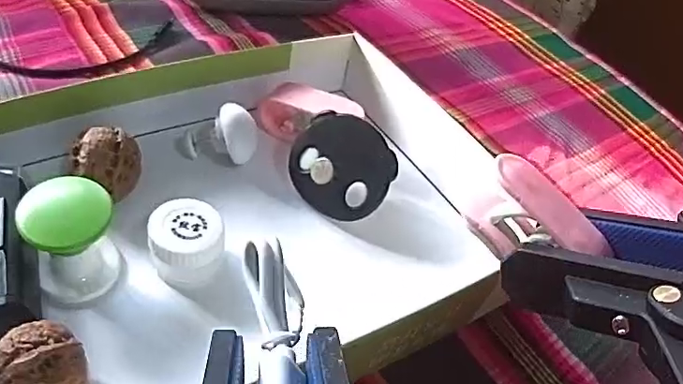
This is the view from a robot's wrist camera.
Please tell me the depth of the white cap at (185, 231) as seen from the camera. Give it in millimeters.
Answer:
Roughly 196 mm
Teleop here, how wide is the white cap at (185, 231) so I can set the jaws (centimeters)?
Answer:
Roughly 2.6 cm
